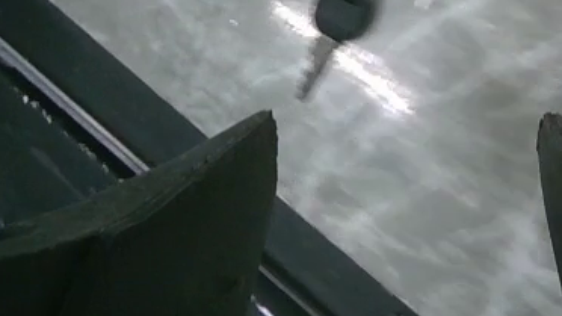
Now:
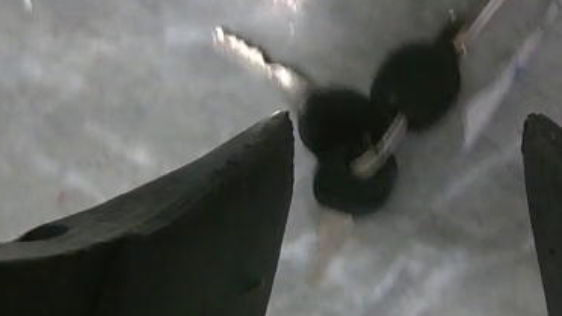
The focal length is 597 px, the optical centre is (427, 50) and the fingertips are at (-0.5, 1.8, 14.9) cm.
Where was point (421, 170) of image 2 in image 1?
[386, 17]
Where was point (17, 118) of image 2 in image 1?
out of view
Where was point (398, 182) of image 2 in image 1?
[370, 25]
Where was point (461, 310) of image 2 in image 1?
[405, 141]
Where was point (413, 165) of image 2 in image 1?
[381, 12]
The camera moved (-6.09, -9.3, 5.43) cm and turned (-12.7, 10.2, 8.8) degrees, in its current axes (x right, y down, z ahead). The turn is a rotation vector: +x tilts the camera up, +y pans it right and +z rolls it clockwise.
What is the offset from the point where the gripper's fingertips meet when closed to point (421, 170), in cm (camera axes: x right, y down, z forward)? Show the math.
In image 1: (386, 17)
Lens distortion: small
With the camera's turn undone = (386, 17) rotated by (12.7, -10.2, -8.8) degrees = (257, -107)
Disparity in y = -107 - 170 = -277 px
Pixels from centre = -107 - 50 = -157 px
Depth = (focal length × move down - pixels from centre × move ahead) / disparity = (597 × (-9.3) - (-157) × 5.43) / (-277) = (-5552.1 - (-852.51)) / (-277) = -4699.59 / (-277) = 17.0 cm
Right of the camera = (x - centre x) × depth / focal length = (421 - 427) × 17.0 / 597 = -0.2 cm
Down from the camera = (y - centre y) × depth / focal length = (170 - 50) × 17.0 / 597 = 3.4 cm
Offset = (right, down, depth) - fingertips = (-0.2, 3.4, 17.0) - (-0.5, 1.8, 14.9) = (0.3, 1.6, 2.1) cm
Between the fingers? no
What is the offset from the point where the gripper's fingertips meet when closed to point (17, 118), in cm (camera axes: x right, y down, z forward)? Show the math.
In image 1: out of view, so can't triangulate
Depth ≈ 16.8 cm
Right of the camera ≈ -11.7 cm
Down from the camera ≈ 1.9 cm
Offset = (right, down, depth) - fingertips = (-11.7, 1.9, 16.8) - (-0.5, 1.8, 14.9) = (-11.2, 0.1, 1.9) cm
Between the fingers? no
